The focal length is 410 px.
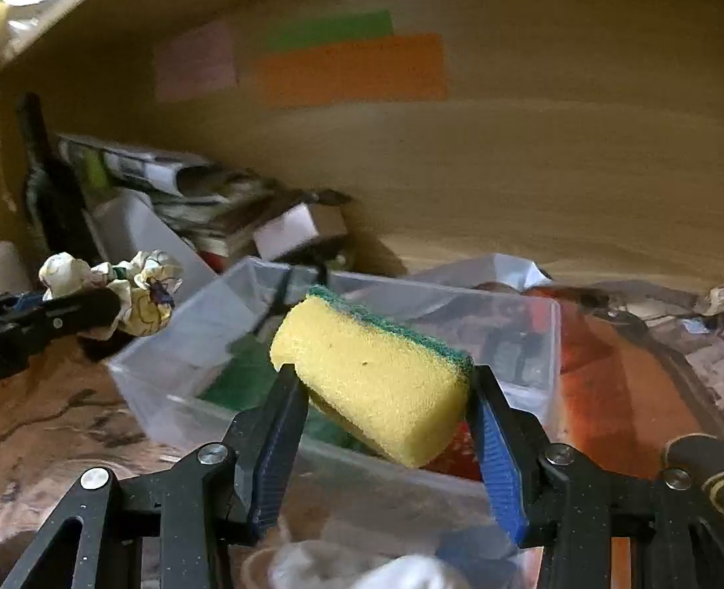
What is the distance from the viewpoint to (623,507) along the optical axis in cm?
6.0

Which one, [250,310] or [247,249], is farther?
[247,249]

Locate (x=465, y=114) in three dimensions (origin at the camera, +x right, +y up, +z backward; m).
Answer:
(0.094, 0.165, -0.341)

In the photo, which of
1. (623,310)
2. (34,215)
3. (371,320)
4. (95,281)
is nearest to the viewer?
(371,320)

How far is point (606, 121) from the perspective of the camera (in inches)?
11.43

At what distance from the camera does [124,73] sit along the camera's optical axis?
46.0 cm

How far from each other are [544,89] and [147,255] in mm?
335

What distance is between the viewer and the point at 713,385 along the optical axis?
0.237 metres

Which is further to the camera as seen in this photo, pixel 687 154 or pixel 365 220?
pixel 365 220

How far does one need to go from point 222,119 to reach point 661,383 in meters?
0.529

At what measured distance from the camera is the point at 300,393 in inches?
4.33

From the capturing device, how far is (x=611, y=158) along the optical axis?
11.97 inches

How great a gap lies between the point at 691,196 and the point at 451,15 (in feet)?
0.916

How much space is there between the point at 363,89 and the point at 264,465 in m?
0.373

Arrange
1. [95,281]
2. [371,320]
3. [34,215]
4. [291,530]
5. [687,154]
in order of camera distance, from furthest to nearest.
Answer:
[34,215], [687,154], [291,530], [95,281], [371,320]

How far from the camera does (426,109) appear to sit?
1.160 ft

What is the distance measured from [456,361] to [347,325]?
0.034 metres

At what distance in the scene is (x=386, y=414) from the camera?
10.2 cm

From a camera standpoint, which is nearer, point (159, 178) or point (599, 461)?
point (599, 461)

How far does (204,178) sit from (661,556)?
0.455 meters

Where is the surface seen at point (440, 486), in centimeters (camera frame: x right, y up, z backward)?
(3.1, -7.8, -15.1)

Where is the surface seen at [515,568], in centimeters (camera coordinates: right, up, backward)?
(7.7, -14.4, -16.7)

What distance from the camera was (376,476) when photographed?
0.163 metres
